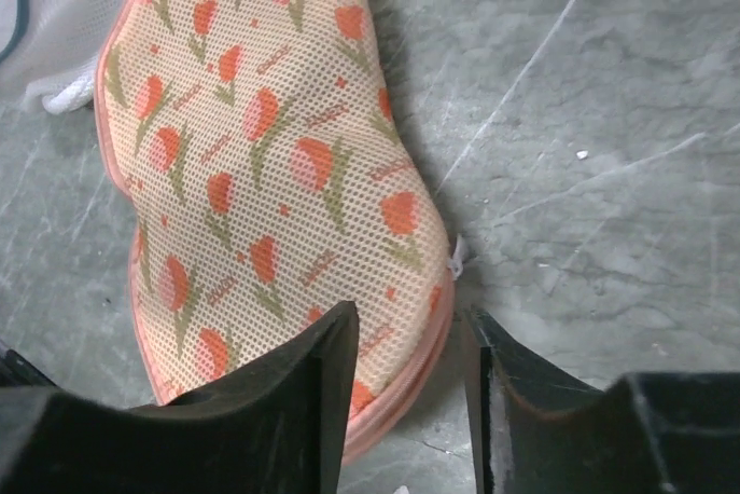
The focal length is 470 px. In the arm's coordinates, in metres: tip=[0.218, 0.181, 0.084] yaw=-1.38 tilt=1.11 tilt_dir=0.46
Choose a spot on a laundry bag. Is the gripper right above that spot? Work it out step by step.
Laundry bag: at (262, 169)
Going straight down, the gripper lands at: (494, 322)
Gap right in the image ≈ -0.101 m
Gap up in the image ≈ 0.074 m
Image right, in the arm's axes = (cos(yaw), sin(yaw)) = (cos(-1.38), sin(-1.38)) = (0.190, -0.982)
Image up, in the arm's axes = (-sin(yaw), cos(yaw)) = (0.982, 0.190)
Move = gap right · image right + gap up · image up = -0.101 · (0.190, -0.982) + 0.074 · (0.982, 0.190) = (0.053, 0.113) m
New position = tip + move = (0.218, 0.181) + (0.053, 0.113) = (0.271, 0.294) m
Length of the move = √(0.053² + 0.113²) = 0.125 m
Lined up (within 0.02 m)? 0.125 ≥ 0.02, so no
